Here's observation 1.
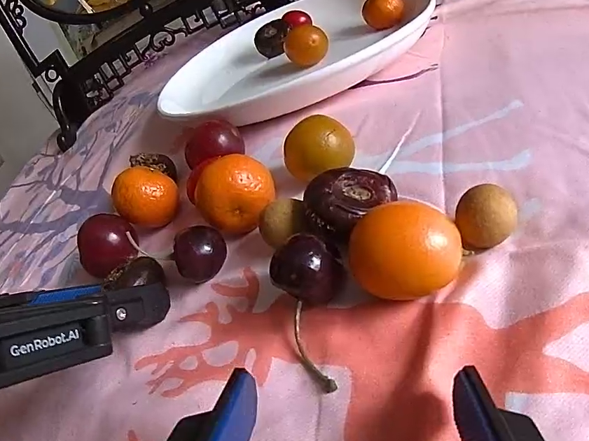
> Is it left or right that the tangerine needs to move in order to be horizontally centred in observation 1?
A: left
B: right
A
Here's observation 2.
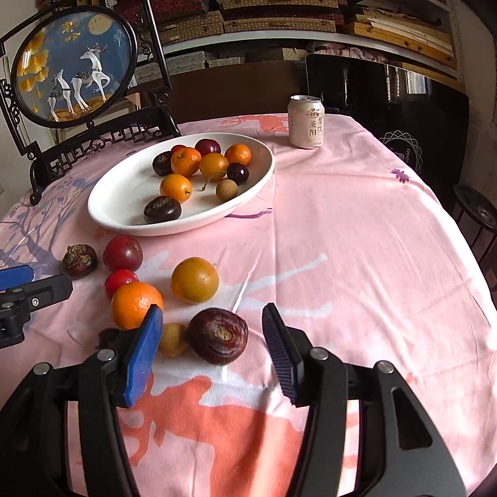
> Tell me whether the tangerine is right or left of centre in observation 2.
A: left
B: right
A
